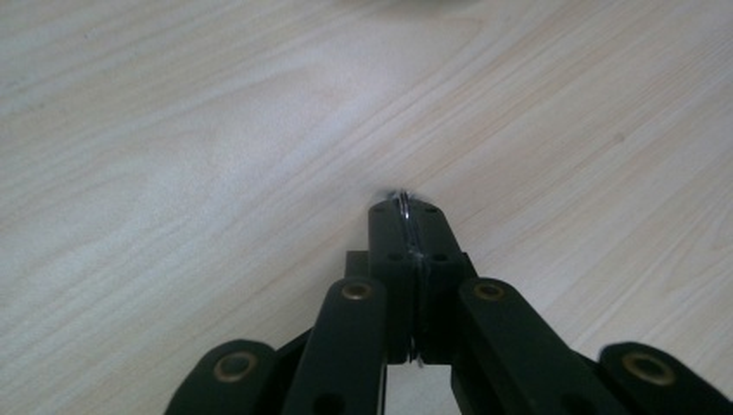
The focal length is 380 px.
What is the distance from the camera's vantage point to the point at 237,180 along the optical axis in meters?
0.145

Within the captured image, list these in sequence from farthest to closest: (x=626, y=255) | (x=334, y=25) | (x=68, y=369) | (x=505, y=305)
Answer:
1. (x=626, y=255)
2. (x=334, y=25)
3. (x=68, y=369)
4. (x=505, y=305)

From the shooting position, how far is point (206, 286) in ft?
0.460

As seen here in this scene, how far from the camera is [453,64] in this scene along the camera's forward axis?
0.563 ft

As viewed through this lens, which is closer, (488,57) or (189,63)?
(189,63)

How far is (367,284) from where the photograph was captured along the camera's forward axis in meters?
0.076

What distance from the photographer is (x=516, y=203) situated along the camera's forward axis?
0.572 ft

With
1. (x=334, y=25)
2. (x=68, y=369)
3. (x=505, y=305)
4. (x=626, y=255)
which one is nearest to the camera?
(x=505, y=305)

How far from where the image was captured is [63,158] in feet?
0.431

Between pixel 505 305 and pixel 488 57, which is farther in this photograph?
pixel 488 57

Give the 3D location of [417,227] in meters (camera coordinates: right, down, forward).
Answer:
(0.014, 0.006, 0.103)

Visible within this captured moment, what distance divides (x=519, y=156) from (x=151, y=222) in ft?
0.523

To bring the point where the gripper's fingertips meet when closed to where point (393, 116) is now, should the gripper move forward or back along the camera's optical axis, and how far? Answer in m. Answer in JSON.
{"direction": "forward", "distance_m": 0.050}

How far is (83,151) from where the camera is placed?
13.3 centimetres

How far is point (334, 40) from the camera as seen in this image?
0.159 metres

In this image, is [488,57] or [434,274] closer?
[434,274]

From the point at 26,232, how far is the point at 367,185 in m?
0.122

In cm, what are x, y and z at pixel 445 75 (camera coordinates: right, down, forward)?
(3.7, -6.0, 17.0)

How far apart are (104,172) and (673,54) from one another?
0.283 metres

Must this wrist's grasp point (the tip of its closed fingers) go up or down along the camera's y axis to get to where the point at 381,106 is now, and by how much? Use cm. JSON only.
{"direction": "up", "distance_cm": 5.0}

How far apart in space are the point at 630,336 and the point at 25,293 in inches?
10.12

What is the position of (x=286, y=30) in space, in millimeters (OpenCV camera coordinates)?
(-32, -73, 154)

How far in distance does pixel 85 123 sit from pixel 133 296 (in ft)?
0.213

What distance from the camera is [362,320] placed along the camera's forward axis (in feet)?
0.213

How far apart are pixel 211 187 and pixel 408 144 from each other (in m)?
0.083

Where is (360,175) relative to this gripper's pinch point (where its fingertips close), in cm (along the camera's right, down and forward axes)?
(-1.3, -2.0, 4.5)

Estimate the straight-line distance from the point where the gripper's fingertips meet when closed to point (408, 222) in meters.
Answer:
0.003
